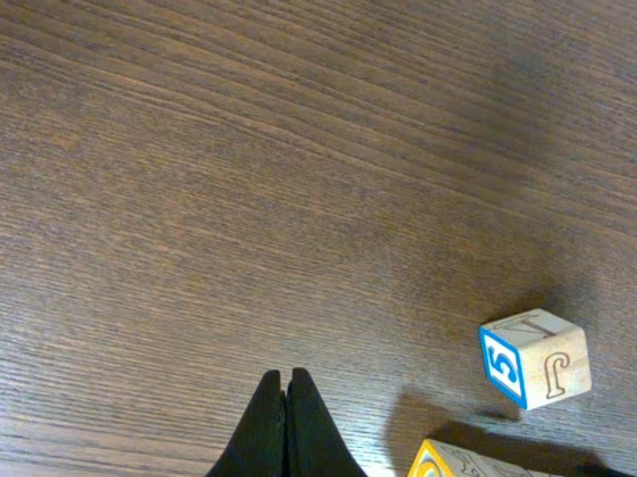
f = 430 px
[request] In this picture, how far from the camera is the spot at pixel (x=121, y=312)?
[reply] Somewhere near 178 millimeters.
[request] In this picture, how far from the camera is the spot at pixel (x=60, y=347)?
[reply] Somewhere near 176 millimeters.
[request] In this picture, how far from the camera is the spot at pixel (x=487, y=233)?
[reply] Somewhere near 205 millimeters.
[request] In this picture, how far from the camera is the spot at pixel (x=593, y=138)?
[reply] Somewhere near 208 millimeters.
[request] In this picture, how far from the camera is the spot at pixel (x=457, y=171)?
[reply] Somewhere near 198 millimeters.
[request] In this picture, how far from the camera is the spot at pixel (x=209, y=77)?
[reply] Somewhere near 172 millimeters.
